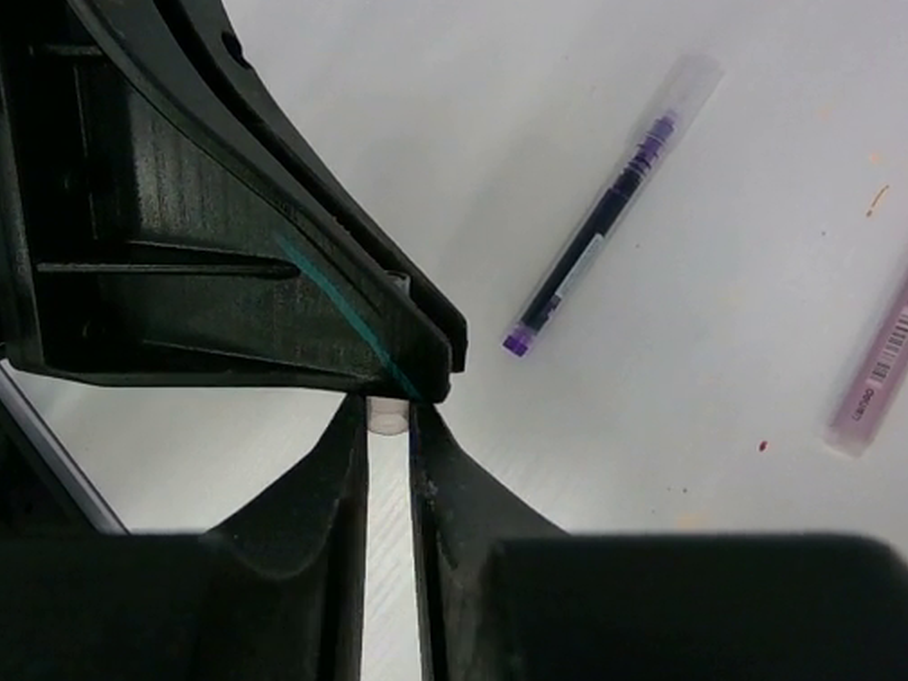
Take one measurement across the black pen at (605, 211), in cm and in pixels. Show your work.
Real size ≈ 14.4 cm
Edges: (512, 352), (708, 58)
Size in pixels = √((708 − 512)² + (352 − 58)²) = 353 px
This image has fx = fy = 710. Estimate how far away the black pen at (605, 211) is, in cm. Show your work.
Distance from the camera = focal length × real size / size in pixels = 710 × 14.4 / 353 = 29.0 cm
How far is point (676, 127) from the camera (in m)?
0.283
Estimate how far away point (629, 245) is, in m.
0.279
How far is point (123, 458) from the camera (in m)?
0.348
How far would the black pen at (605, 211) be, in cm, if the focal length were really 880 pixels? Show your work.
Distance from the camera = focal length × real size / size in pixels = 880 × 14.4 / 353 = 35.9 cm
